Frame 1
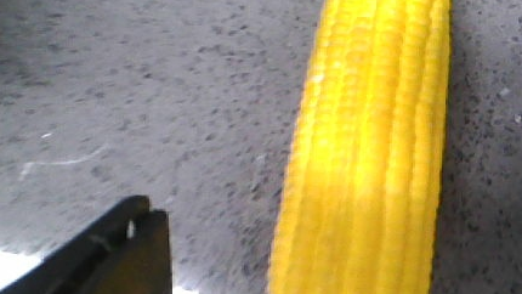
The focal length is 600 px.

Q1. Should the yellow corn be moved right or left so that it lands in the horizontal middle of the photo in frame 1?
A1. Left

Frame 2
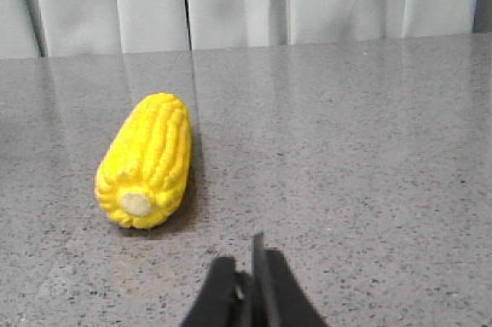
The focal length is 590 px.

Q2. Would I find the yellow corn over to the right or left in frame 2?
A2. Left

